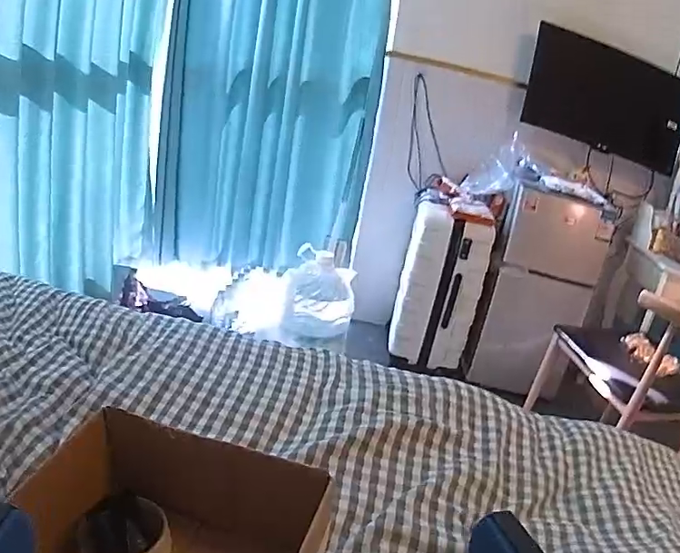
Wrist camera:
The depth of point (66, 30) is 4.7ft.
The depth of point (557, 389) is 7.1ft.
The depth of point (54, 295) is 2.7ft.
